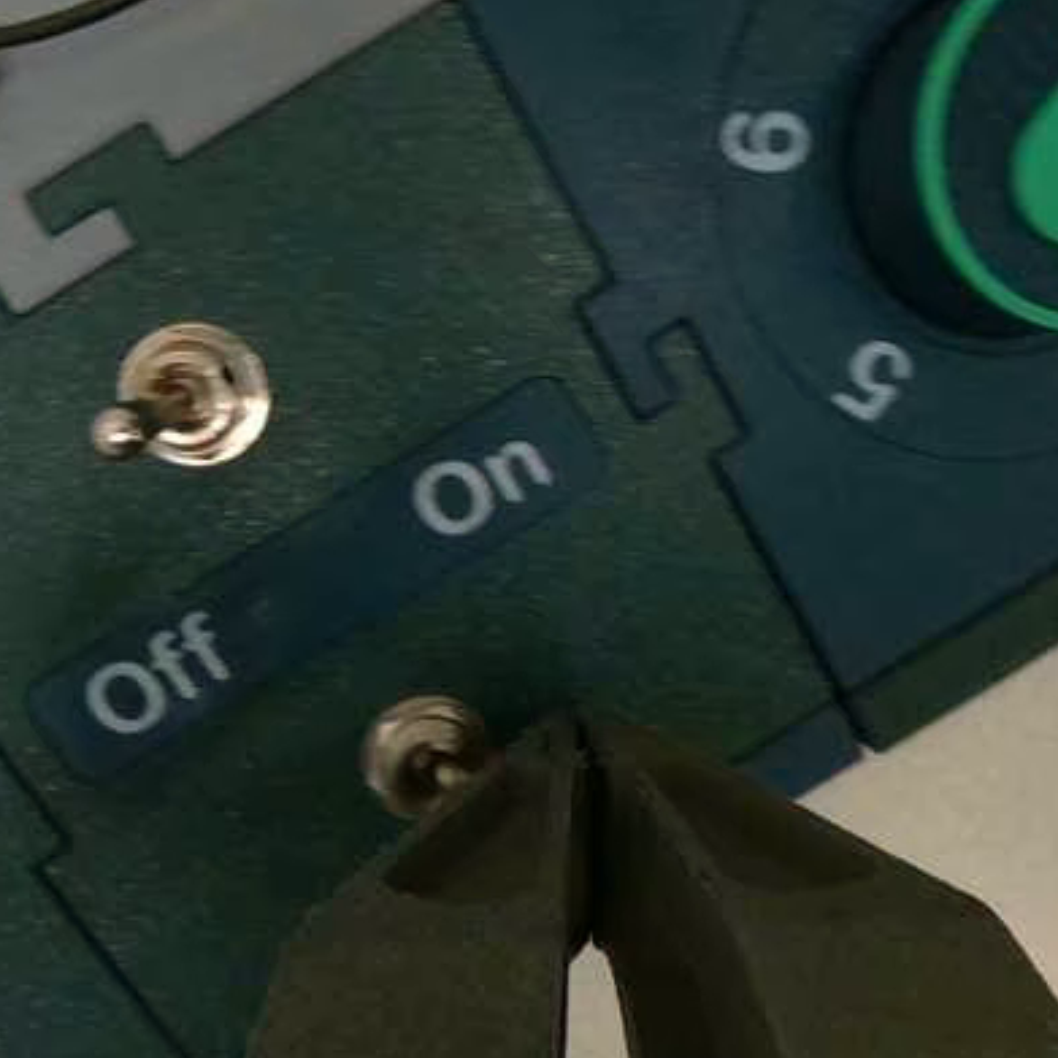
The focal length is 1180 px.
- Going from the top of the image toward the bottom, which do you get to later: the bottom switch or the twin toggle?
= the bottom switch
- For a grab at the centre of this view, which way should the robot correct to get the twin toggle, right or left?
= left
- To slide the twin toggle horizontally in the image until it touches the bottom switch, which way does the twin toggle move, left or right?
= right
